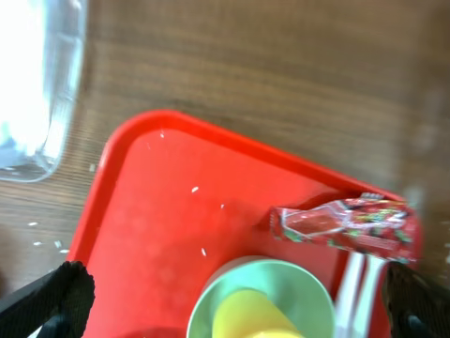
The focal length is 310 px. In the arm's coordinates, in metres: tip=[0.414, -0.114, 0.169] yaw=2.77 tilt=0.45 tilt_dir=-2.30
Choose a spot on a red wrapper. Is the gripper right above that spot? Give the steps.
Red wrapper: pixel (369, 225)
Going straight down, the gripper lands at: (202, 201)
Error right in the picture ~ 0.152 m
Error up in the picture ~ -0.023 m
Picture right, in the arm's axes = (cos(yaw), sin(yaw)) = (cos(2.77), sin(2.77)) = (-0.932, 0.363)
Picture up, in the arm's axes = (-sin(yaw), cos(yaw)) = (-0.363, -0.932)
Move = error right * picture right + error up * picture up = 0.152 * (-0.932, 0.363) + (-0.023) * (-0.363, -0.932) = (-0.133, 0.077) m
Goal = tip + move = (0.414, -0.114) + (-0.133, 0.077) = (0.281, -0.037) m
Length of the move = sqrt((-0.133)**2 + 0.077**2) = 0.154 m
Lined up (within 0.02 m)? 0.154 >= 0.02, so no
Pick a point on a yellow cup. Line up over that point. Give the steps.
Yellow cup: pixel (248, 317)
Going straight down, the gripper lands at: (202, 201)
Error right in the picture ~ 0.029 m
Error up in the picture ~ -0.075 m
Picture right, in the arm's axes = (cos(yaw), sin(yaw)) = (cos(2.77), sin(2.77)) = (-0.932, 0.363)
Picture up, in the arm's axes = (-sin(yaw), cos(yaw)) = (-0.363, -0.932)
Move = error right * picture right + error up * picture up = 0.029 * (-0.932, 0.363) + (-0.075) * (-0.363, -0.932) = (0.000, 0.080) m
Goal = tip + move = (0.414, -0.114) + (0.000, 0.080) = (0.414, -0.034) m
Length of the move = sqrt(0.000**2 + 0.080**2) = 0.080 m
Lined up to begin with (within 0.02 m)? 0.080 >= 0.02, so no
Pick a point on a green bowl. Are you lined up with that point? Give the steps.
Green bowl: pixel (292, 287)
Going straight down, the gripper lands at: (202, 201)
Error right in the picture ~ 0.076 m
Error up in the picture ~ -0.073 m
Picture right, in the arm's axes = (cos(yaw), sin(yaw)) = (cos(2.77), sin(2.77)) = (-0.932, 0.363)
Picture up, in the arm's axes = (-sin(yaw), cos(yaw)) = (-0.363, -0.932)
Move = error right * picture right + error up * picture up = 0.076 * (-0.932, 0.363) + (-0.073) * (-0.363, -0.932) = (-0.044, 0.096) m
Goal = tip + move = (0.414, -0.114) + (-0.044, 0.096) = (0.370, -0.018) m
Length of the move = sqrt((-0.044)**2 + 0.096**2) = 0.106 m
Lined up (within 0.02 m)? 0.106 >= 0.02, so no
